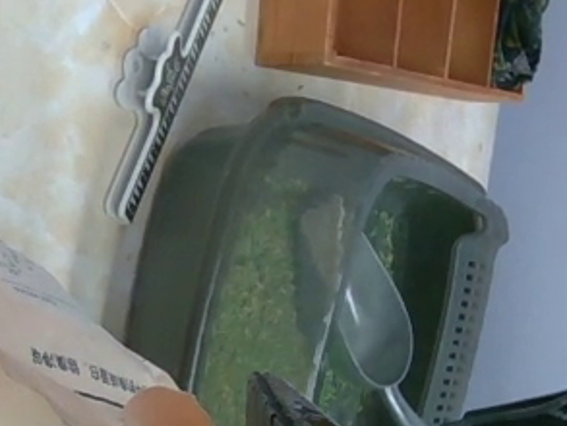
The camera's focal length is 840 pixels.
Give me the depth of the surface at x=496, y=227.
64.7 centimetres.
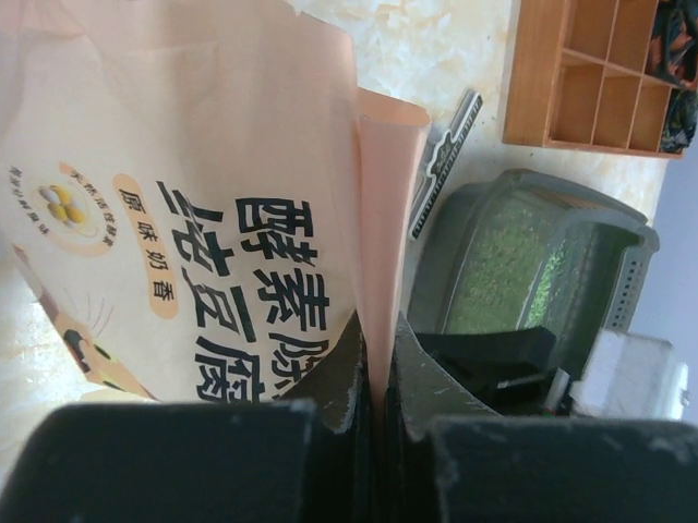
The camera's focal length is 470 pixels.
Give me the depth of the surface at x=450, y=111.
42.5 centimetres.
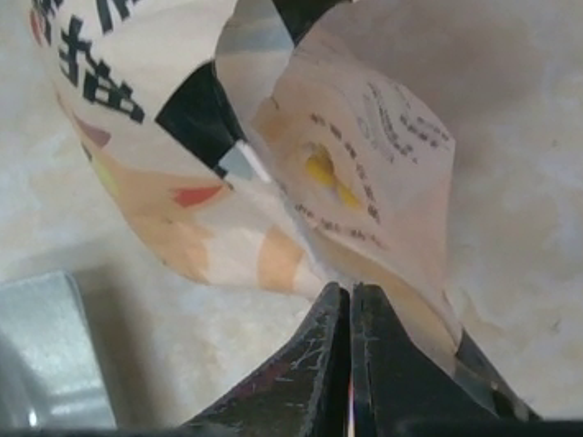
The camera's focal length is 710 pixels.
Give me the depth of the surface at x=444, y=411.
8.1 centimetres.
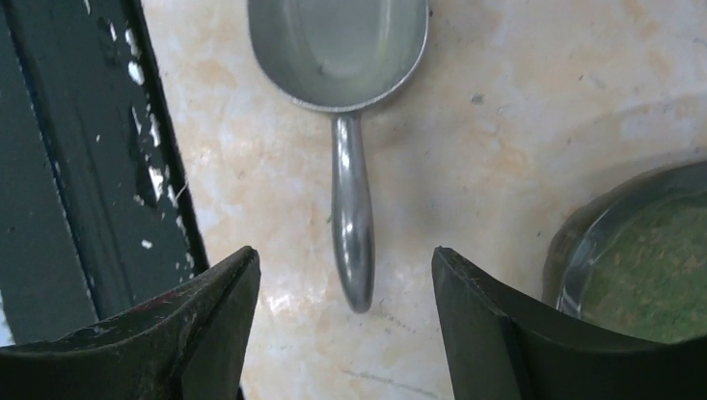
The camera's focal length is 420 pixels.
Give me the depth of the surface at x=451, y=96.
22.2 centimetres.
